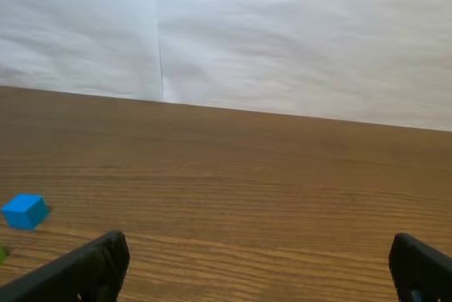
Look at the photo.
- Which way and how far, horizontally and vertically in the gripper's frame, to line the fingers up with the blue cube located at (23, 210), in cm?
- The gripper should go 25.3 centimetres to the left and 11.7 centimetres down.
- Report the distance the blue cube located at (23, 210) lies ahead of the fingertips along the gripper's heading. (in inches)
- Roughly 5.9 inches ahead of the tips.
